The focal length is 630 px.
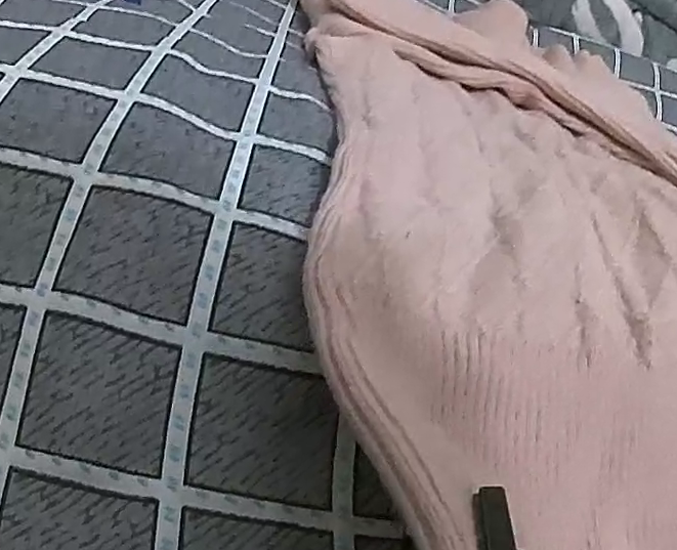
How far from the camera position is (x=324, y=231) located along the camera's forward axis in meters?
0.17

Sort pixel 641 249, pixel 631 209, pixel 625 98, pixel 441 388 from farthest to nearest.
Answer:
pixel 625 98, pixel 631 209, pixel 641 249, pixel 441 388

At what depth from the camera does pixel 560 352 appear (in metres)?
0.17

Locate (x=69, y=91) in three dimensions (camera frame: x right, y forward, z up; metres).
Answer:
(-0.089, 0.187, 0.060)

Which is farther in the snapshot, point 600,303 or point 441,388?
point 600,303

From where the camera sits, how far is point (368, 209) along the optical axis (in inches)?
7.17

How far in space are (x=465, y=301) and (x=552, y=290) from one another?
37 mm

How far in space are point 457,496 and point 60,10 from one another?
242 millimetres

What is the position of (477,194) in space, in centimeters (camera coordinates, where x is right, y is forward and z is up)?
(4.8, 21.5, 2.9)

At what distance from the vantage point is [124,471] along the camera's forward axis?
0.439 ft

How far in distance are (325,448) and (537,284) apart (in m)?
0.08

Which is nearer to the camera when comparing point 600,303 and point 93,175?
point 93,175

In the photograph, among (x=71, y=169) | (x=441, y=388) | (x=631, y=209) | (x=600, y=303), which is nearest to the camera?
(x=441, y=388)

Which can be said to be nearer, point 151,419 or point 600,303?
point 151,419

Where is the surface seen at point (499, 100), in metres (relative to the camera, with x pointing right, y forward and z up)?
(0.077, 0.299, 0.088)

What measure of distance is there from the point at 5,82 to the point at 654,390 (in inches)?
9.06

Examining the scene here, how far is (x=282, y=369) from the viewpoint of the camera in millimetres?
158

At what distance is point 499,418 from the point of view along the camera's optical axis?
146 mm

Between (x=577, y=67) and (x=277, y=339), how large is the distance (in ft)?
1.38

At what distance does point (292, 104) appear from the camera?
0.23m

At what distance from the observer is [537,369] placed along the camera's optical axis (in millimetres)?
162

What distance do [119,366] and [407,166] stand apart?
0.381ft

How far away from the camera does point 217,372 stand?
0.15m
